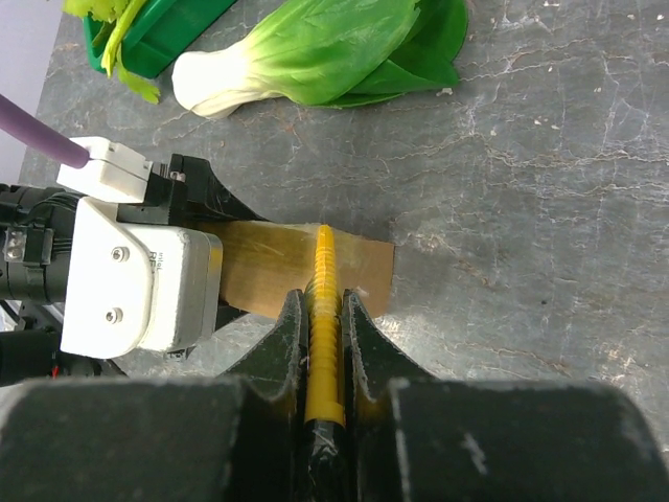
> i need the depth for pixel [262, 165]
Its depth is about 0.359 meters.
> Which is farther out, pixel [264, 133] or pixel [316, 277]?
Pixel [264, 133], I'd say.
> How much extra depth does pixel [385, 162] have over pixel [354, 36]?
Pixel [385, 162] sits 0.057 meters further back.
> From the camera, how far is pixel [91, 267]?
Estimated at 0.134 meters.
> Kindly provide the distance between pixel [354, 36] and pixel [262, 165].
I get 0.149 meters.
